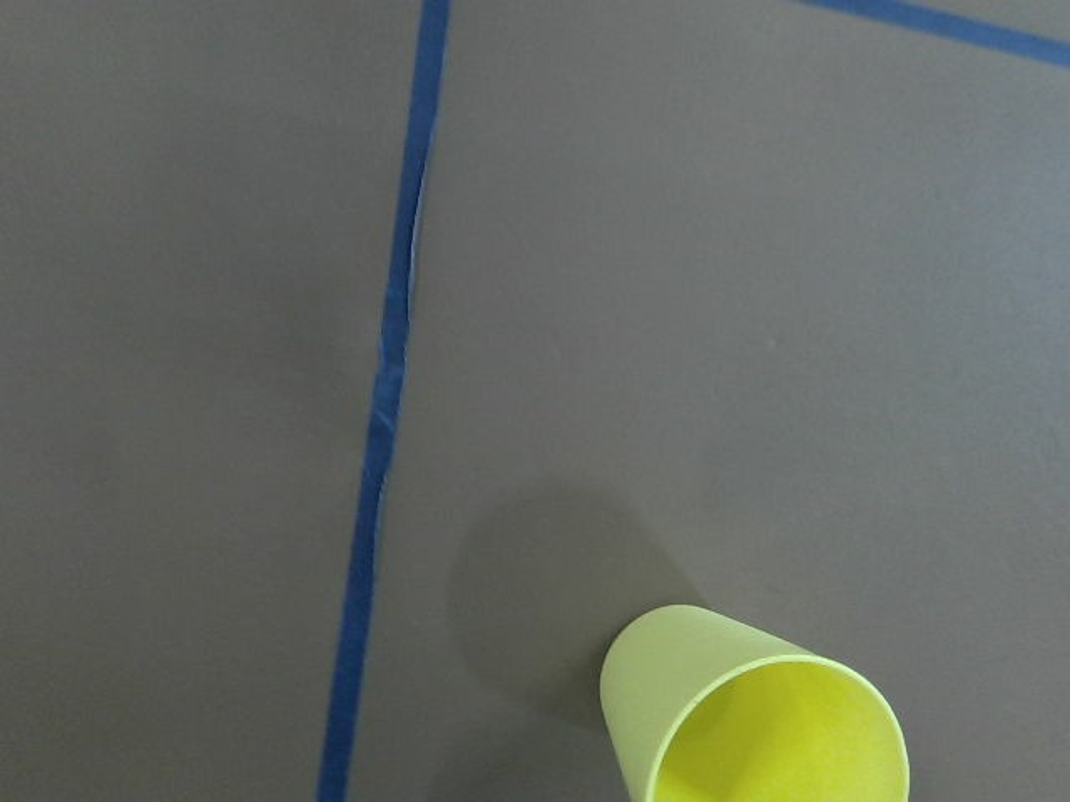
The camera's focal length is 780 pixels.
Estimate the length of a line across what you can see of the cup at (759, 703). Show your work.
Actual size ~ 8.8 cm
Edge pixels: (602, 703), (886, 703)
Apparent size = 886 - 602 = 284 px
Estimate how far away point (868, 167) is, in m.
0.301
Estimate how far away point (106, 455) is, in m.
0.250
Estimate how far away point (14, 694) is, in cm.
24.8
